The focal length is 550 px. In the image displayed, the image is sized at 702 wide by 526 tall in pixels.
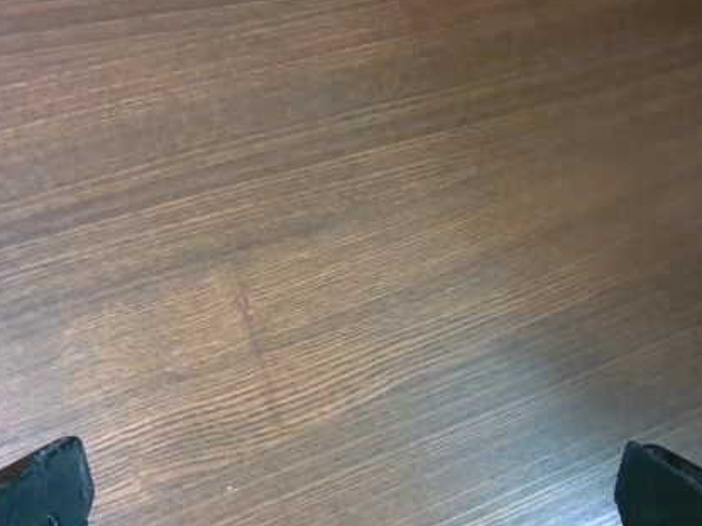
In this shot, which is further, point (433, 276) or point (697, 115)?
point (697, 115)

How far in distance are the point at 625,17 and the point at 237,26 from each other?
0.292m

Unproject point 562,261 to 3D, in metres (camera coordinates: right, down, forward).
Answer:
(0.136, -0.001, 0.347)

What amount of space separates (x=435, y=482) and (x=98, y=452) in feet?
0.575

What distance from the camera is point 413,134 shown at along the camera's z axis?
0.355 meters

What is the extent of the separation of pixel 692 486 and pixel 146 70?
1.143ft

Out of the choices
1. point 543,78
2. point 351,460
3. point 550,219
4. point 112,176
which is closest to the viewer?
point 351,460

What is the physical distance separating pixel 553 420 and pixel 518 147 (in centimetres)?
17.6

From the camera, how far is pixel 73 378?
0.284 m

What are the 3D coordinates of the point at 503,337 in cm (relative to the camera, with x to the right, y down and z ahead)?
(9.2, 4.5, 32.6)

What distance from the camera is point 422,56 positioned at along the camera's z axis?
14.70 inches

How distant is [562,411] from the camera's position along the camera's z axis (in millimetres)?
320

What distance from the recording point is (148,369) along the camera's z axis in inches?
11.44

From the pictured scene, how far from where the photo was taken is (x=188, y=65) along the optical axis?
344 mm

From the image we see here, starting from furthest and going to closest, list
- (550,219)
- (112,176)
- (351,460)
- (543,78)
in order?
(543,78) > (550,219) > (112,176) > (351,460)

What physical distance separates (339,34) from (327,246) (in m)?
0.149

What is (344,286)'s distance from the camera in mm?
320

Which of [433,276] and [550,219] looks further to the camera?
[550,219]

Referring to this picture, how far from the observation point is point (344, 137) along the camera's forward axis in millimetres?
346

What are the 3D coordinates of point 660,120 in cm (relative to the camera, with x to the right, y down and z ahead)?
(22.6, -10.4, 39.1)

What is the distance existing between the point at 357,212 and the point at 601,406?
0.188 m

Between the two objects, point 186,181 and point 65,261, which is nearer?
point 65,261

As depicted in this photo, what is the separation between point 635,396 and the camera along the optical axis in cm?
32.9
